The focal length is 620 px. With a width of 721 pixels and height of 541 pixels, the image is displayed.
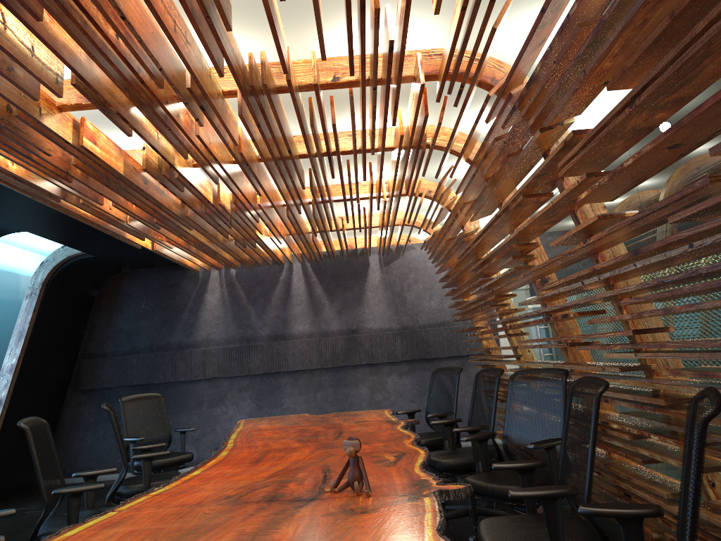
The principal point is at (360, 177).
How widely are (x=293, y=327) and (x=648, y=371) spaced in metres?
6.86

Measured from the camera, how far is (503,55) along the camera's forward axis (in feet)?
15.7

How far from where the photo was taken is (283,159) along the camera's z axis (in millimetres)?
4707

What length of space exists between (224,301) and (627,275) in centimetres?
769

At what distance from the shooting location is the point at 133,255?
28.2 ft

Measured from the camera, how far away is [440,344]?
9.52 meters

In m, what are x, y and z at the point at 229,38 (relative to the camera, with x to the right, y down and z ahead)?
(-0.67, -0.72, 3.17)

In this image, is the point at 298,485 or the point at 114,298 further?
the point at 114,298

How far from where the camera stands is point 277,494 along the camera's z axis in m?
2.99

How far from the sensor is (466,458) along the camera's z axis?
4.89 meters

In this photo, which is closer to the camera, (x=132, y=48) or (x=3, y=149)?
(x=132, y=48)

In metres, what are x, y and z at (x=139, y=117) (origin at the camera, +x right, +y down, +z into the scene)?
(-1.42, -0.38, 3.95)

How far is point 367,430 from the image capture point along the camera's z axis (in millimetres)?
5255

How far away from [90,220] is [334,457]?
3511 millimetres

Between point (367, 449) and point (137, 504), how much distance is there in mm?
1605

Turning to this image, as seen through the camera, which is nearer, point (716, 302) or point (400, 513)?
point (716, 302)

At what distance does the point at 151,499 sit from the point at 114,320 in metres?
7.13

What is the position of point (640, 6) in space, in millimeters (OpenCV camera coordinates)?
(952, -582, 2101)

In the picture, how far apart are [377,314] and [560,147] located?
275 inches

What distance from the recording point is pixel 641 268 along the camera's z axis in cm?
277

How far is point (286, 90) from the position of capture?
394cm

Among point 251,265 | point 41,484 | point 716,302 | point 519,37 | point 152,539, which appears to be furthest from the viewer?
point 251,265

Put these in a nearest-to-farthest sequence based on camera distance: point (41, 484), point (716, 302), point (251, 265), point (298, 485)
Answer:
point (716, 302)
point (298, 485)
point (41, 484)
point (251, 265)
